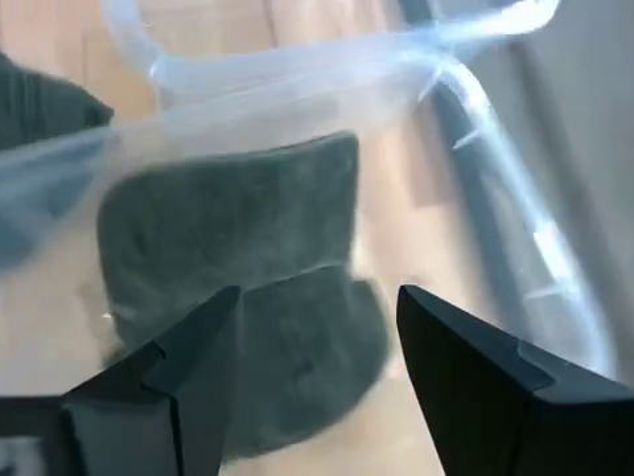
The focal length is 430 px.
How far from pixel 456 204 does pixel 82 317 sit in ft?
1.007

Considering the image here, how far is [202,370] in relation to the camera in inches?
2.68

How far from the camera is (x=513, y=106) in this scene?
429 millimetres

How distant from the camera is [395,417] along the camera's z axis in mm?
323

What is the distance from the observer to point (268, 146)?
343 mm

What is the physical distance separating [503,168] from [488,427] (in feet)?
1.193

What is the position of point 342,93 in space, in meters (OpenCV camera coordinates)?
(0.022, -0.126, 0.376)

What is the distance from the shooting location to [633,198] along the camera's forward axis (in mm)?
452

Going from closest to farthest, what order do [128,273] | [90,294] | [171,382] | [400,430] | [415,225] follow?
1. [171,382]
2. [128,273]
3. [90,294]
4. [400,430]
5. [415,225]

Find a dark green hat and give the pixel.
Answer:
[245,286]

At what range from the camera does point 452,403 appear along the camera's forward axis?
0.083 meters

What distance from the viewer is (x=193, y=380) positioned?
0.064 meters

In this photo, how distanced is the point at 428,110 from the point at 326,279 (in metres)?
0.237

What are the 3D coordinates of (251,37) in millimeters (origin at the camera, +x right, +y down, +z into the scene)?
(-56, -171, 362)

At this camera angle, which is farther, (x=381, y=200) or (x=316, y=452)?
(x=381, y=200)

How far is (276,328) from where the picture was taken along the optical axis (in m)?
0.217

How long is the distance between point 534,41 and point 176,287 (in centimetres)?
45.8

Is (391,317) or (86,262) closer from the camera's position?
(86,262)
